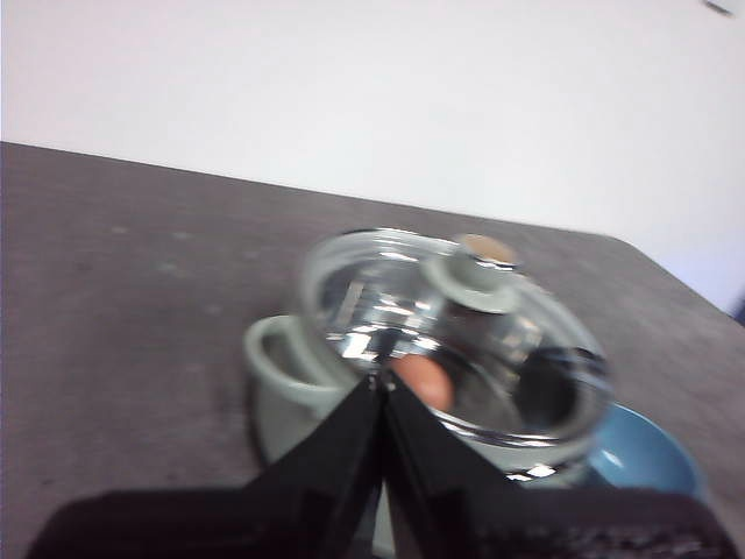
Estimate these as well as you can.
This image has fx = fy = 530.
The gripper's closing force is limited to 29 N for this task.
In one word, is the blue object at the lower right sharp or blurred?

Blurred

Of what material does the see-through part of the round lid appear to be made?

Clear glass

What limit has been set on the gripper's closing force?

The gripper's closing force is limited to 29 N.

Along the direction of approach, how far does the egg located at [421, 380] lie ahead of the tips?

Roughly 24.9 centimetres.

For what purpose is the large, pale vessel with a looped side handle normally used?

Cooking food

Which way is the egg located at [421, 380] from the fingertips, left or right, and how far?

Right by 3.2 centimetres.

